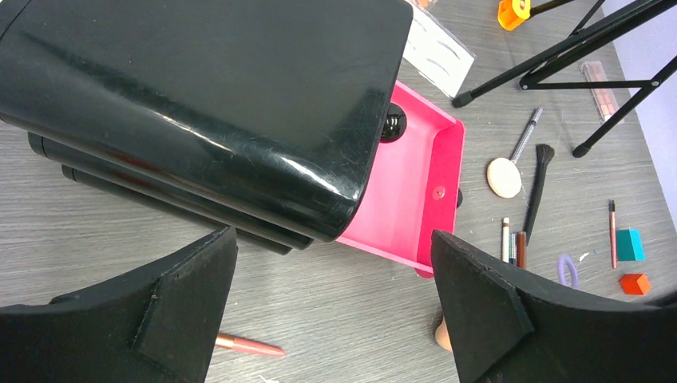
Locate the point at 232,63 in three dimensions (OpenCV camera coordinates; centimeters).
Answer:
(-5.6, -7.0, 18.3)

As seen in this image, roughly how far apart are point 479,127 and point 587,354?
49.8 centimetres

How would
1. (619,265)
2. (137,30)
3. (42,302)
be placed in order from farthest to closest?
(619,265) → (42,302) → (137,30)

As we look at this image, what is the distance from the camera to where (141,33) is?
168 millimetres

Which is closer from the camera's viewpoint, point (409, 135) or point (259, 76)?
point (259, 76)

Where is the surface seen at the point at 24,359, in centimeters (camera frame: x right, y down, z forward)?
(-4.8, 2.5, 5.2)

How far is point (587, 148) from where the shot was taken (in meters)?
0.559

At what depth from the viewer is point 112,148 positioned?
6.67 inches

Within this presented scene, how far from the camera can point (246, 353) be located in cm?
32.1

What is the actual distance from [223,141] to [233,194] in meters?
0.029

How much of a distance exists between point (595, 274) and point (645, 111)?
0.400 meters

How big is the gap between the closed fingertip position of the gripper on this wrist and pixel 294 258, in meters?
0.220

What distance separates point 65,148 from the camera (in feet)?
0.669

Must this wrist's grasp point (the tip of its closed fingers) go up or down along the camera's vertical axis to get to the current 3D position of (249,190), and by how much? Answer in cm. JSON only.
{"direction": "up", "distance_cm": 2.0}

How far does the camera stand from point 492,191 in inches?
19.26

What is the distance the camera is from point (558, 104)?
59.8 cm

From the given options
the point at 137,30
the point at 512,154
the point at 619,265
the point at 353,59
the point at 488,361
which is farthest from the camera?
the point at 619,265

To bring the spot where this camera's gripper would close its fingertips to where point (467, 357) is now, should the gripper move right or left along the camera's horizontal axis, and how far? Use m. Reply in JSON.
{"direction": "right", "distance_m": 0.043}

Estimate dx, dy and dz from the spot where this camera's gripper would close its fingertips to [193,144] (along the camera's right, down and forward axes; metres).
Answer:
(-0.070, -0.043, 0.022)

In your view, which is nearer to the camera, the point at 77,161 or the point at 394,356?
the point at 77,161

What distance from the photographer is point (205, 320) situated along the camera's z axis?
11.4 cm

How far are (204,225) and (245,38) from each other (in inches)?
7.56

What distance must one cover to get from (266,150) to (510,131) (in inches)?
18.56

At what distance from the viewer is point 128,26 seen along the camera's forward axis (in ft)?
0.546

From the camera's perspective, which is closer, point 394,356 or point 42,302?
point 42,302

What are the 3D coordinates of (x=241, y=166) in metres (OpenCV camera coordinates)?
(-0.050, -0.014, 0.179)

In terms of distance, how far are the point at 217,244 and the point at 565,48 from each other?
1.513 feet
